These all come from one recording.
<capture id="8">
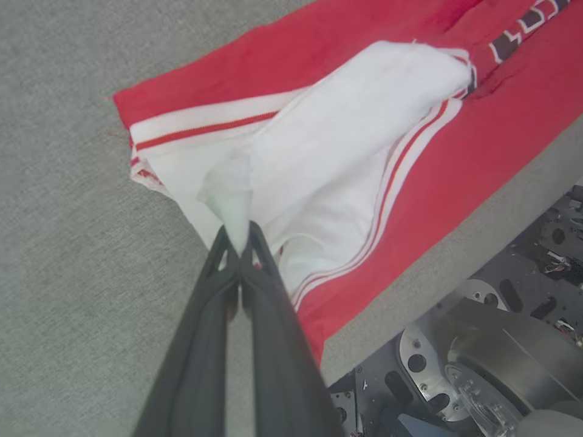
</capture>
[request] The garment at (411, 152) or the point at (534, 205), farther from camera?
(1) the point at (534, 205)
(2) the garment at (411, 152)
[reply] (1)
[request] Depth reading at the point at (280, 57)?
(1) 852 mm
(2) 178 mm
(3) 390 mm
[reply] (2)
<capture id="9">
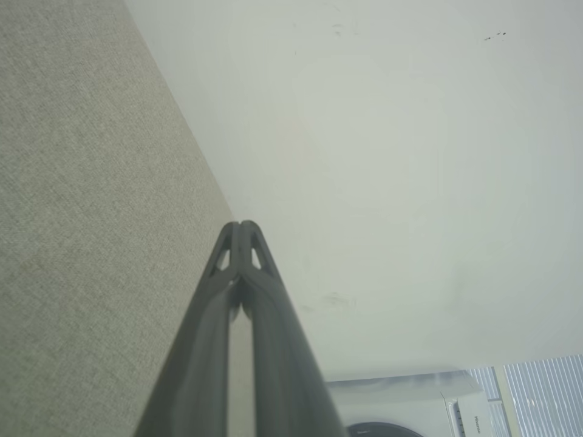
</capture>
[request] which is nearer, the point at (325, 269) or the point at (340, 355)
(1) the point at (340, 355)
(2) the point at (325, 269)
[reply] (2)
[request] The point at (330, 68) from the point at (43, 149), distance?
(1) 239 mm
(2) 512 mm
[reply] (2)
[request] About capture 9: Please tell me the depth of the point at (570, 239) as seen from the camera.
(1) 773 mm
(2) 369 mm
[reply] (1)
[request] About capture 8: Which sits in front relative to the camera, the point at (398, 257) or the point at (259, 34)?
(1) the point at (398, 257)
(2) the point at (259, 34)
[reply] (2)
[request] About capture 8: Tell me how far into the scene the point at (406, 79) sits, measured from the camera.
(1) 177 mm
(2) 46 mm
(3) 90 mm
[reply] (1)
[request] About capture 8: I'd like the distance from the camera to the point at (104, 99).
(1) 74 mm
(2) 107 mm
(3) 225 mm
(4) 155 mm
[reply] (4)
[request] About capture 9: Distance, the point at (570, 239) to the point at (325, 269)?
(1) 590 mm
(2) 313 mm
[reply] (1)
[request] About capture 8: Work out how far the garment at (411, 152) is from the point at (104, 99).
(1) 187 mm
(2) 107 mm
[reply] (1)
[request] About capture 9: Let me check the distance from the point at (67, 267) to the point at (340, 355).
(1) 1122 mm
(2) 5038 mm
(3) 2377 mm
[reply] (1)
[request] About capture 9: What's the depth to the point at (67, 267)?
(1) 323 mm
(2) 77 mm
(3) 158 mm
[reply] (3)
